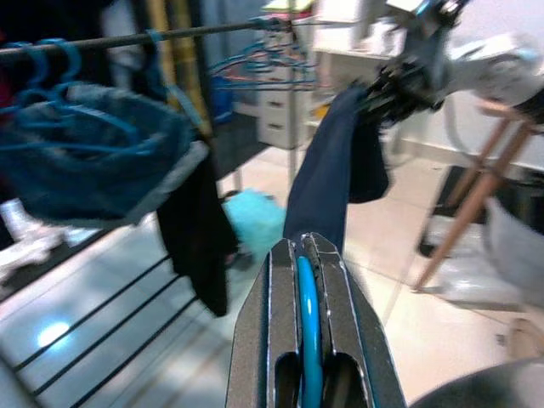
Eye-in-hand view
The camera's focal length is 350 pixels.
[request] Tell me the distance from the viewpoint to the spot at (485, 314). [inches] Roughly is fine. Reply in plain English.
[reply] From where the picture was taken, the spot at (485, 314) is about 42 in away.
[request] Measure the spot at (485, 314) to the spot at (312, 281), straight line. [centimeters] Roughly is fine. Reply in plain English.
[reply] The straight-line distance between the spot at (485, 314) and the spot at (312, 281) is 123 cm.
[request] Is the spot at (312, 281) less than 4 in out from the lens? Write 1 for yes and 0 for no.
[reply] 1
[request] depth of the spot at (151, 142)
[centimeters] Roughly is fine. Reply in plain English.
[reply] In this image, the depth of the spot at (151, 142) is roughly 56 cm.
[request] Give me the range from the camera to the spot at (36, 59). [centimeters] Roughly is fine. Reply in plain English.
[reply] The camera is separated from the spot at (36, 59) by 47 cm.
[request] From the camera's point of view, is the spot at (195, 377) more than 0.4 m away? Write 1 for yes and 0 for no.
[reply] 1
